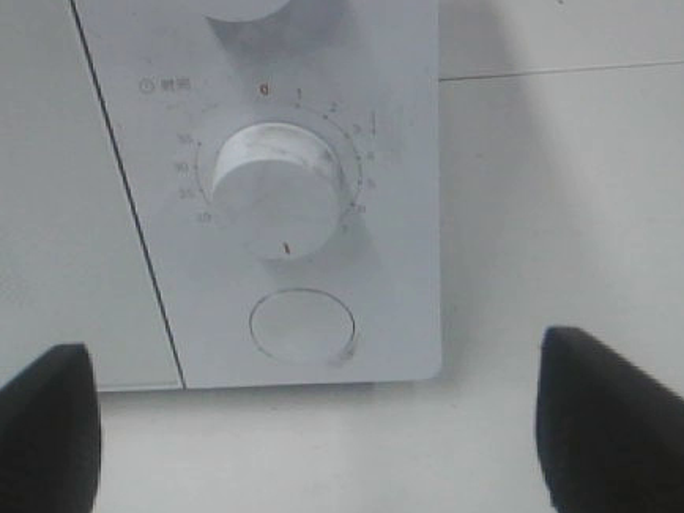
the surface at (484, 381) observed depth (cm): 31.1
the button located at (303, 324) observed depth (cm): 26.8
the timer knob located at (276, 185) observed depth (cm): 21.1
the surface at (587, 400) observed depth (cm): 10.9
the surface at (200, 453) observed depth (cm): 28.6
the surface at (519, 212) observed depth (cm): 39.2
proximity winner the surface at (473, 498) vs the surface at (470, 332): surface at (473, 498)
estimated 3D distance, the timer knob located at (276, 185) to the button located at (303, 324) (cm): 7.1
